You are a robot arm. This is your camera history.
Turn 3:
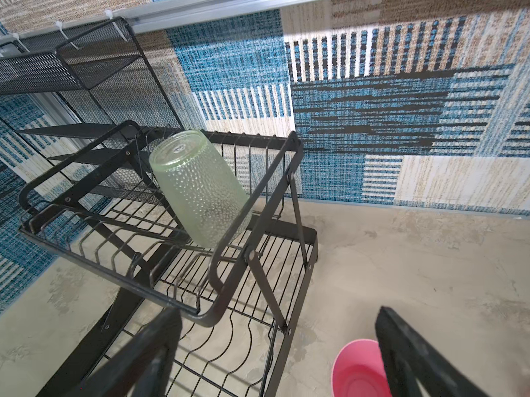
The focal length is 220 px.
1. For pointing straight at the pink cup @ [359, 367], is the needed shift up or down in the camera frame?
down
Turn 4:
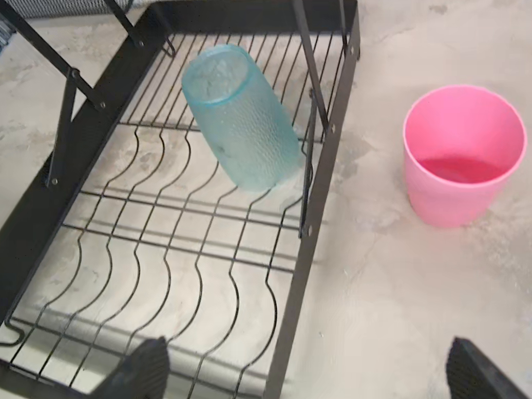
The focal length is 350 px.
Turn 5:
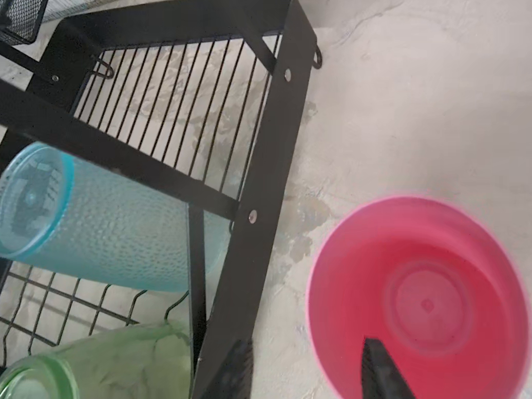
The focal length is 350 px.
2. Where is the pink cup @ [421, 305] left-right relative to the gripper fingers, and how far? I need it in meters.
0.073 meters right
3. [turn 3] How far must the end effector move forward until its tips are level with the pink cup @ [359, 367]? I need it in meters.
0.106 meters
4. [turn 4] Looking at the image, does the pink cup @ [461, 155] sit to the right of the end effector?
yes
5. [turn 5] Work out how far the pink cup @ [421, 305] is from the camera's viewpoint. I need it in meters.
0.214 meters
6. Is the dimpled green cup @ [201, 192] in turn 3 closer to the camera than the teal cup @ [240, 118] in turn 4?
yes
